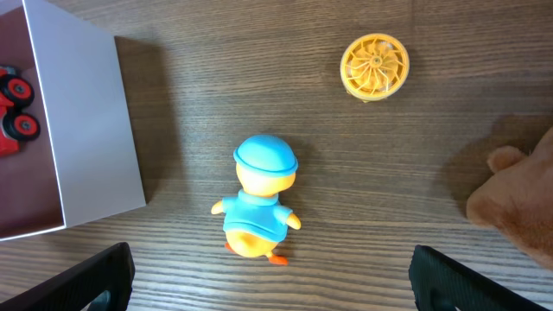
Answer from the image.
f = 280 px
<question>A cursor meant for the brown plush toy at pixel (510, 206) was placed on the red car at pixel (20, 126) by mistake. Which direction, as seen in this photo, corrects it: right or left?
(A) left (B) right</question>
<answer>B</answer>
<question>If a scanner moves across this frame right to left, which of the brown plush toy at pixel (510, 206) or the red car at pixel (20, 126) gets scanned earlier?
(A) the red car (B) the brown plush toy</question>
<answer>B</answer>
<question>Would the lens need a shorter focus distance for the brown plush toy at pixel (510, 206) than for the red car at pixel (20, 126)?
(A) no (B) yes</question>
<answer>B</answer>
